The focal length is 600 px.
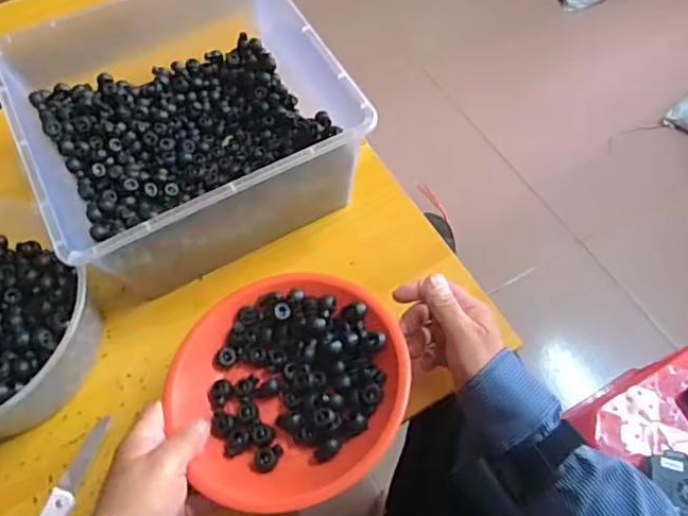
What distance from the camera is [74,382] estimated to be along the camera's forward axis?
56.5cm

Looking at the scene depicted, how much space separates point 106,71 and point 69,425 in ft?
1.272

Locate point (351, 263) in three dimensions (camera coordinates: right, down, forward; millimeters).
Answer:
(9, 6, 635)

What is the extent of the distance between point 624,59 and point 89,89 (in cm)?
119.6

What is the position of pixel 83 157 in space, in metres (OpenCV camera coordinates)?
(-0.275, -0.106, 0.652)

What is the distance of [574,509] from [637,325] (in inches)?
31.05

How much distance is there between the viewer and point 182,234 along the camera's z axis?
22.29 inches

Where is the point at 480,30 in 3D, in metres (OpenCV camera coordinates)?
(0.362, -0.604, 1.560)

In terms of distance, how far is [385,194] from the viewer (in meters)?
0.663

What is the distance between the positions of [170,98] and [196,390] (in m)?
0.369

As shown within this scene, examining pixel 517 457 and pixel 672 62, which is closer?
pixel 517 457

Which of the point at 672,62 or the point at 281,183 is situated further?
the point at 672,62

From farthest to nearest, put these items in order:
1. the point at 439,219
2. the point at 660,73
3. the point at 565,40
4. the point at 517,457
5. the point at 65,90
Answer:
the point at 565,40 > the point at 660,73 > the point at 439,219 > the point at 65,90 > the point at 517,457

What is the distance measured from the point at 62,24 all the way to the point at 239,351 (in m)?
0.400

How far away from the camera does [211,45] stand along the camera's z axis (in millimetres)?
734

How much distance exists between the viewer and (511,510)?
0.473 meters

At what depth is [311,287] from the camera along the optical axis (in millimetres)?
532

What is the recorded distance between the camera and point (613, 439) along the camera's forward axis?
73.2 centimetres

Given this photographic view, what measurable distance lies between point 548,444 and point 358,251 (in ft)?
0.912

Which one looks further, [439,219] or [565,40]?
[565,40]

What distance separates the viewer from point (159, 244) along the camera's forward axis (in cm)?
56.5

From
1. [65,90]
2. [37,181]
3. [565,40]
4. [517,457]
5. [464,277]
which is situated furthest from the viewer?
[565,40]

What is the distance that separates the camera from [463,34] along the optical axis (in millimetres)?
1574
